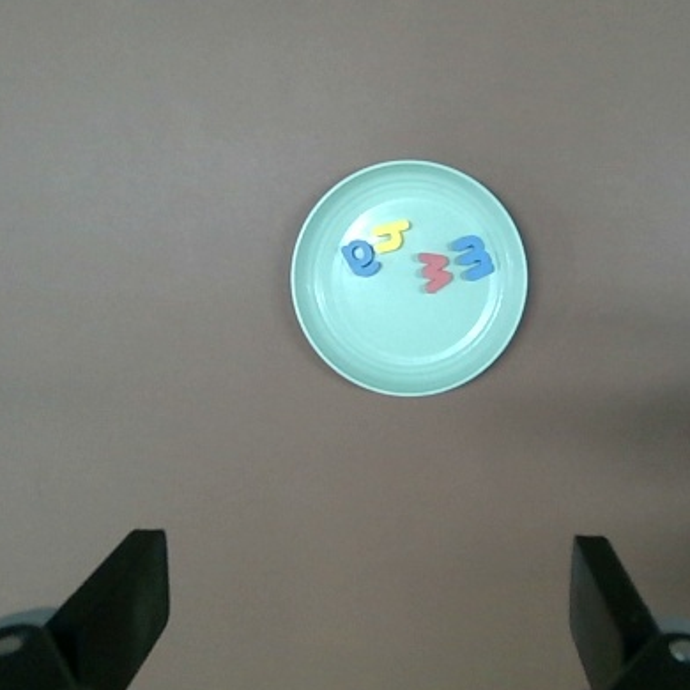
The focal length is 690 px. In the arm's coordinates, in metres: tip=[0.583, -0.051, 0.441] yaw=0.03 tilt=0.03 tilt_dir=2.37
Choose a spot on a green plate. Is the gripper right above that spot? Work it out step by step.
Green plate: pixel (406, 324)
Going straight down, the gripper lands at: (413, 347)
Error right in the image ≈ -0.006 m
Error up in the image ≈ 0.020 m
Image right, in the arm's axes = (cos(yaw), sin(yaw)) = (cos(0.03), sin(0.03)) = (1.000, 0.030)
Image up, in the arm's axes = (-sin(yaw), cos(yaw)) = (-0.030, 1.000)
Move = error right × image right + error up × image up = -0.006 × (1.000, 0.030) + 0.020 × (-0.030, 1.000) = (-0.007, 0.020) m
Goal = tip + move = (0.583, -0.051) + (-0.007, 0.020) = (0.576, -0.031) m
Length of the move = √((-0.007)² + 0.020²) = 0.021 m
Lined up (within 0.02 m)? 0.021 ≥ 0.02, so no
